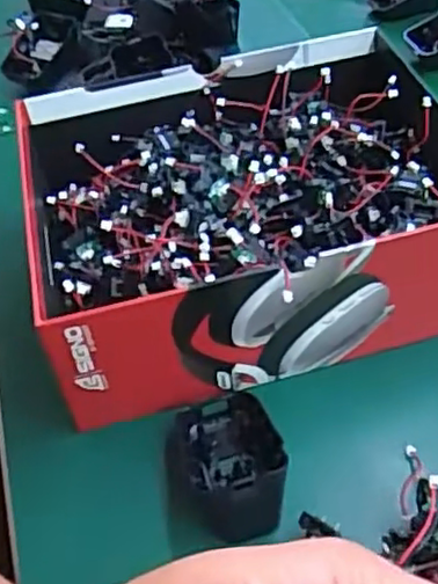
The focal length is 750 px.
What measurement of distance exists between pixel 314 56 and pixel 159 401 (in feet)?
0.787

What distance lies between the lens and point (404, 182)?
0.420 meters

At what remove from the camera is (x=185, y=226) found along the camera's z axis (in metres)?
0.404

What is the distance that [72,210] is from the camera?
1.518 feet

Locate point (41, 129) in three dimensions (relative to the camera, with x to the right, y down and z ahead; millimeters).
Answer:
(-112, -103, 474)

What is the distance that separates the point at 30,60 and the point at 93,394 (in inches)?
13.81

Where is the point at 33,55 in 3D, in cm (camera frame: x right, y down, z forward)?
(-15.5, -19.7, 62.1)

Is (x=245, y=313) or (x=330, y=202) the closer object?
(x=245, y=313)

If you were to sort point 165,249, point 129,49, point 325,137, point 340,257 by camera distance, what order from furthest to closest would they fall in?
point 129,49 → point 325,137 → point 165,249 → point 340,257

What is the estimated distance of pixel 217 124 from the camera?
0.491 meters

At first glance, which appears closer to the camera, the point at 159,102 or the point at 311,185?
the point at 311,185

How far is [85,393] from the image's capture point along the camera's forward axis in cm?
38.2

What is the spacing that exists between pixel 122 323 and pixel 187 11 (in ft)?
1.019

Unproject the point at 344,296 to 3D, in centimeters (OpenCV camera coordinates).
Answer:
(6.3, 0.2, 37.5)

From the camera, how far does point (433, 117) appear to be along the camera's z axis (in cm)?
40.1

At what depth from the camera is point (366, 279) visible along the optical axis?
370 millimetres

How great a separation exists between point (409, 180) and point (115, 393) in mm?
199

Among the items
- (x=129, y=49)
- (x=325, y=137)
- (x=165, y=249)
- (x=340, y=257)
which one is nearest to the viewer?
(x=340, y=257)

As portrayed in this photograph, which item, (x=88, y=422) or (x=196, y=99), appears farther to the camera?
(x=196, y=99)

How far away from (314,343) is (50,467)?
15.5 cm

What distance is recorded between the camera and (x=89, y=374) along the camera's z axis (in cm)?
37.3

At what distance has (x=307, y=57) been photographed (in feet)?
1.550

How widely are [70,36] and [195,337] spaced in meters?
0.351
